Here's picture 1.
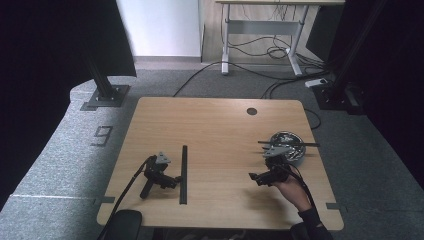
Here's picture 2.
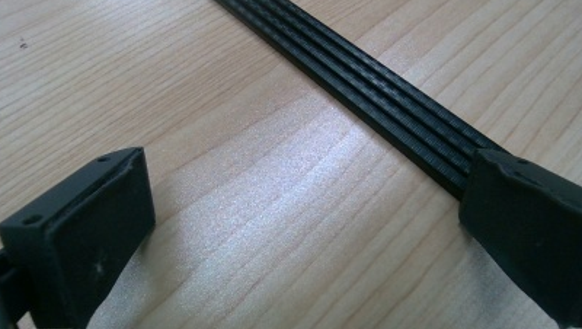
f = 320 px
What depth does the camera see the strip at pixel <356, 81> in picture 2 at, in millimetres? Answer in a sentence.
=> The strip at pixel <356, 81> in picture 2 is at a depth of 111 millimetres.
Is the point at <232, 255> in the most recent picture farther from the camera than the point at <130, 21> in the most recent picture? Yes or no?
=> No
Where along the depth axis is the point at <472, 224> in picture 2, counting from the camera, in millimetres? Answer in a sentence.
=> The z-distance from the camera to the point at <472, 224> in picture 2 is 87 millimetres.
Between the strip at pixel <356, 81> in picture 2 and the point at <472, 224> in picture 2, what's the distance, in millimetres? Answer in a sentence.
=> The actual distance between the strip at pixel <356, 81> in picture 2 and the point at <472, 224> in picture 2 is close to 58 millimetres.
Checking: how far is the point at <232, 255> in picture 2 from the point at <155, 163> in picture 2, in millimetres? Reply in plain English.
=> Straight-line distance, the point at <232, 255> in picture 2 to the point at <155, 163> in picture 2: 39 millimetres.
